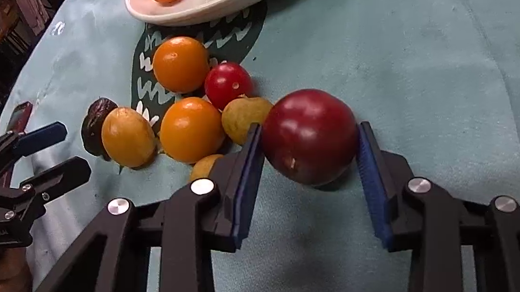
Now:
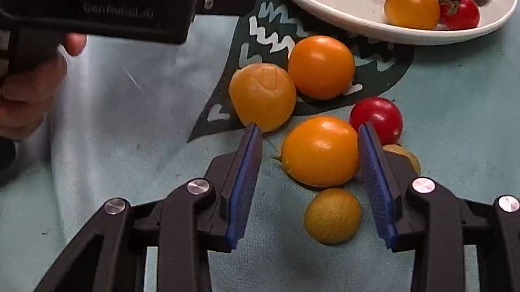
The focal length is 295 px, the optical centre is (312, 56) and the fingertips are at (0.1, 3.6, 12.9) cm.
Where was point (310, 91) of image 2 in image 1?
[178, 87]
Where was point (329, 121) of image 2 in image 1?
[186, 103]
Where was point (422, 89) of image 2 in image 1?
[278, 33]
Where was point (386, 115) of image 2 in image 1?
[227, 76]
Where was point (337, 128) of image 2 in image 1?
[192, 106]
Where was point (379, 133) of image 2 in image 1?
[223, 94]
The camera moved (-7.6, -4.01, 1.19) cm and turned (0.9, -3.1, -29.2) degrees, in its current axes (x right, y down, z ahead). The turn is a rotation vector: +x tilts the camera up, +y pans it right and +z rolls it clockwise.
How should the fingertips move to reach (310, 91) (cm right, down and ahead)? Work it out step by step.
Same point in image 1: (178, 87)
Lens distortion: too large to triangulate
Depth ≈ 16.8 cm
Right of the camera = (x - centre x) · depth / focal length = (310 - 312) · 16.8 / 295 = -0.1 cm
Down from the camera = (y - centre y) · depth / focal length = (91 - 56) · 16.8 / 295 = 2.0 cm
From the fingertips = (right, down, depth) - fingertips = (-0.1, 2.0, 16.8) - (0.1, 3.6, 12.9) = (-0.2, -1.6, 3.9) cm
Is that point where the fingertips would close? no
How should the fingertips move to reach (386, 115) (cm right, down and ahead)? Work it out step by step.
Same point in image 1: (227, 76)
Lens distortion: small
Without the rotation = (227, 76) rotated by (-0.9, 3.1, 29.2) degrees = (243, 41)
Parallax in x = 243 - 386 = -143 px
Pixels from centre = 243 - 312 = -69 px
Depth = (focal length · move right - pixels from centre · move ahead) / parallax = (295 · (-7.6) - (-69) · 1.19) / (-143) = (-2242 - (-82.11)) / (-143) = -2159.89 / (-143) = 15.1 cm
Right of the camera = (x - centre x) · depth / focal length = (386 - 312) · 15.1 / 295 = 3.8 cm
Down from the camera = (y - centre y) · depth / focal length = (115 - 56) · 15.1 / 295 = 3.0 cm
From the fingertips = (right, down, depth) - fingertips = (3.8, 3.0, 15.1) - (0.1, 3.6, 12.9) = (3.7, -0.6, 2.2) cm
Is that point where the fingertips would close? no
